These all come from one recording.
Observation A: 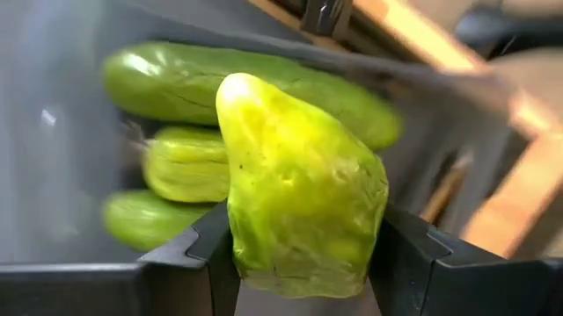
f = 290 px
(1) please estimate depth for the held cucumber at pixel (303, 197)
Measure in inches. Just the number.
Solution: 2.5
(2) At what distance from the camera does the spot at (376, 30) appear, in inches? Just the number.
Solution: 7.3
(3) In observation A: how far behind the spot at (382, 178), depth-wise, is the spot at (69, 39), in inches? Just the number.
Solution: 3.4
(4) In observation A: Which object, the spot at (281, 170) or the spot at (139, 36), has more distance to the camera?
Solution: spot at (139, 36)
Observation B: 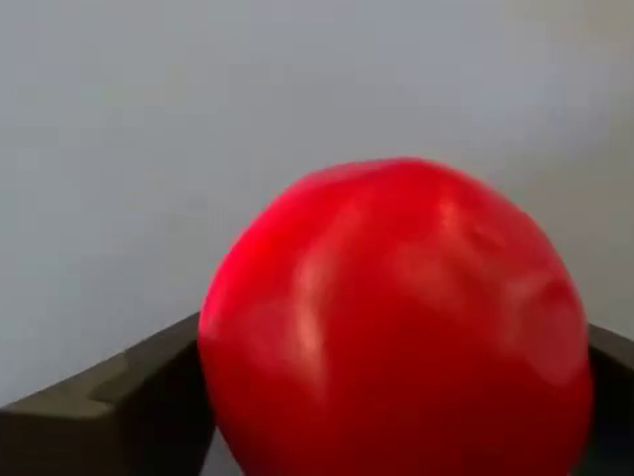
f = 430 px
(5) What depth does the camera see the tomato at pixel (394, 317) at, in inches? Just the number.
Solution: 2.6
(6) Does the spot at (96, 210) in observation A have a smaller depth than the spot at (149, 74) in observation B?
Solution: no
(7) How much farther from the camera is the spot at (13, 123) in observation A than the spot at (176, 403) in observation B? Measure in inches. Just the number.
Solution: 3.5
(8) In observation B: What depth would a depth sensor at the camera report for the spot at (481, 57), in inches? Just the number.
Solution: 6.5
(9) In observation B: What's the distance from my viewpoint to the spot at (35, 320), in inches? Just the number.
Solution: 4.5
